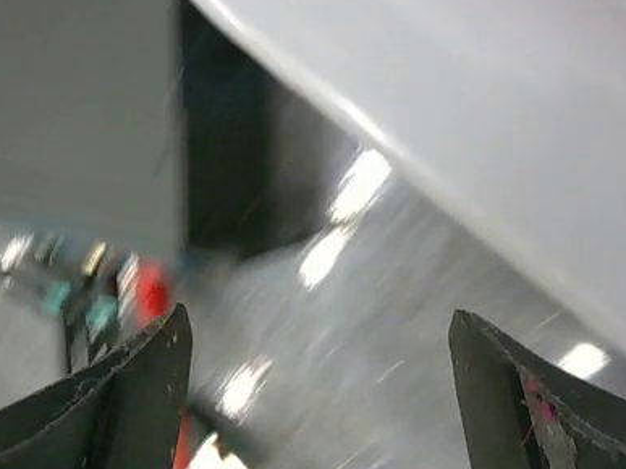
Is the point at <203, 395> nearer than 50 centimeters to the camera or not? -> Yep
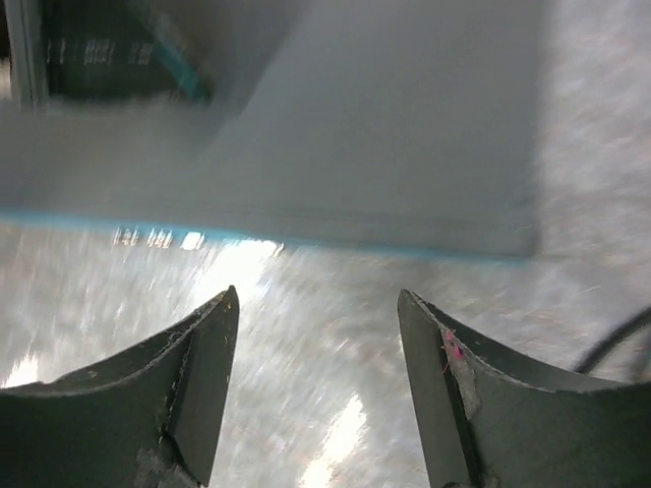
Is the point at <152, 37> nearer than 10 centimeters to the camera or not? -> Nope
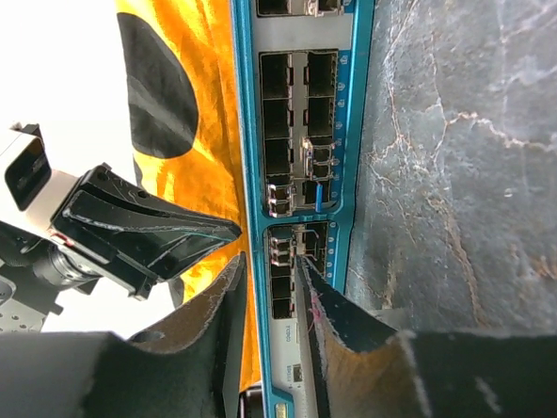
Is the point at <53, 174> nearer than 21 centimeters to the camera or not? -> Nope
